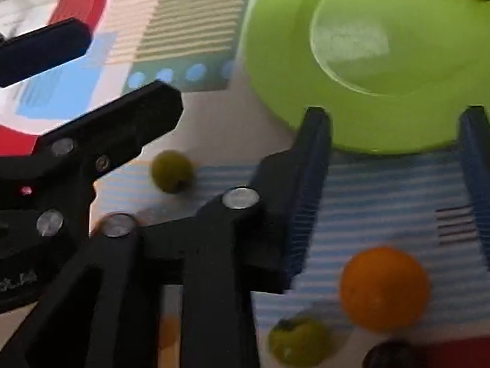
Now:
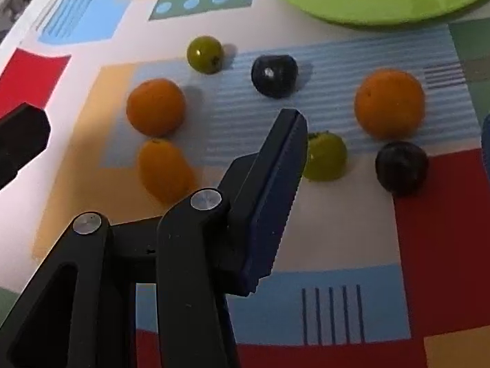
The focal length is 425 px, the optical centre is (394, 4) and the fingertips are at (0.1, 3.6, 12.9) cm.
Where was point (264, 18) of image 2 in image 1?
[242, 111]
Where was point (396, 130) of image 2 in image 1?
[391, 325]
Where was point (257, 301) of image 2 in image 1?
out of view
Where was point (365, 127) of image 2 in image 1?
[352, 317]
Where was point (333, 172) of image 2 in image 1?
[315, 356]
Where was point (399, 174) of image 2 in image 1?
out of view
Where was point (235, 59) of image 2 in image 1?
[208, 173]
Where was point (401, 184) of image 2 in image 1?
out of view
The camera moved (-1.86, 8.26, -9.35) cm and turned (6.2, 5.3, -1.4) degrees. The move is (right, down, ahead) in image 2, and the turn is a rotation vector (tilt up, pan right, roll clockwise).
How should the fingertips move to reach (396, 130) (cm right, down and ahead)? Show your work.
Same point in image 1: (391, 325)
Lens distortion: too large to triangulate
Depth ≈ 21.7 cm
Right of the camera ≈ 0.1 cm
Down from the camera ≈ 6.7 cm
From the fingertips = (right, down, depth) − fingertips = (0.1, 6.7, 21.7) − (0.1, 3.6, 12.9) = (0.0, 3.1, 8.8) cm
If I closed now, would that point be between the fingertips? no
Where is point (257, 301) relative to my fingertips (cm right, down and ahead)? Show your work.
Same point in image 1: out of view, so can't triangulate
Depth ≈ 15.9 cm
Right of the camera ≈ -6.6 cm
Down from the camera ≈ 14.2 cm
From the fingertips = (right, down, depth) − fingertips = (-6.6, 14.2, 15.9) − (0.1, 3.6, 12.9) = (-6.7, 10.6, 3.0) cm
If I closed now, would that point be between the fingertips? no
